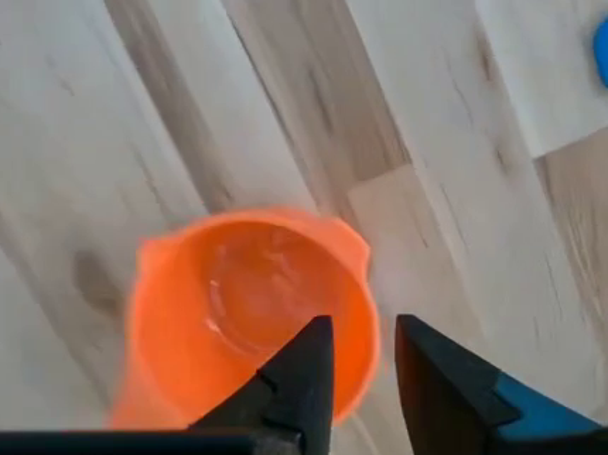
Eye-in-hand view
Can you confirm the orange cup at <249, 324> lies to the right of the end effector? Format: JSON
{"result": false}
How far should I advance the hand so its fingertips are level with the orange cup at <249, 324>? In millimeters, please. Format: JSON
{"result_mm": 83}
